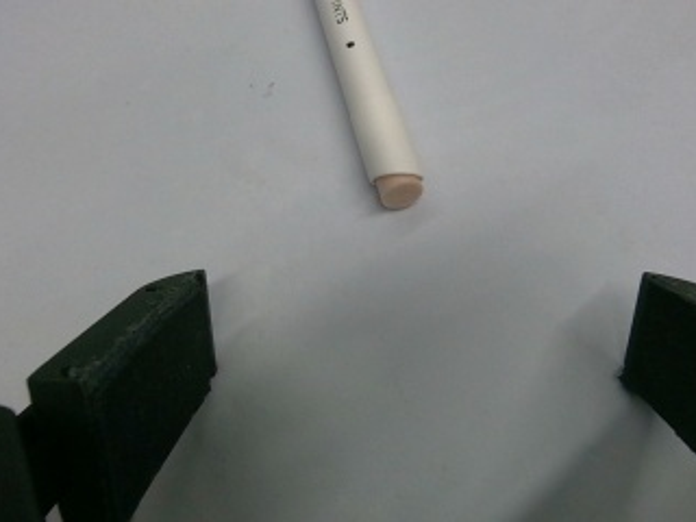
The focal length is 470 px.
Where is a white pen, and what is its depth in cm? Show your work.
Location: (386, 148)
Edges: (349, 108), (392, 93)
Size in pixels = √((392 - 349)² + (108 - 93)²) = 46 px
Real size ≈ 1.2 cm
Distance from the camera = focal length × real size / size in pixels = 470 × 1.2 / 46 = 12.3 cm
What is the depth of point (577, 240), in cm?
11.5
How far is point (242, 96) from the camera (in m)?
0.137
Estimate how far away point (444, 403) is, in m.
0.098
